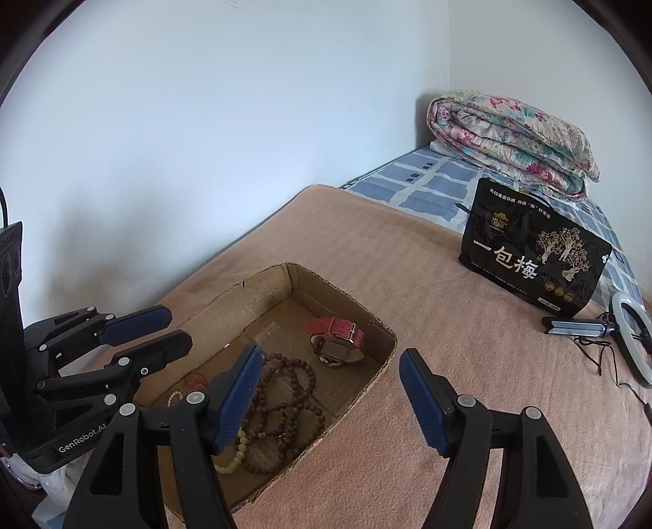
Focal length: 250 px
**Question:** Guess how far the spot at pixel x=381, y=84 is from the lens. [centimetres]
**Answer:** 54.6 centimetres

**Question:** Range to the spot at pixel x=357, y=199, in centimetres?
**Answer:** 50.0 centimetres

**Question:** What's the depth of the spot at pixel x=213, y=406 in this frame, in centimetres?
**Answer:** 7.2 centimetres

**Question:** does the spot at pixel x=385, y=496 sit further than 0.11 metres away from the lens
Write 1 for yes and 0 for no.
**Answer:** 1

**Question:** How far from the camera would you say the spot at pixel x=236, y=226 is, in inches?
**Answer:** 17.0 inches

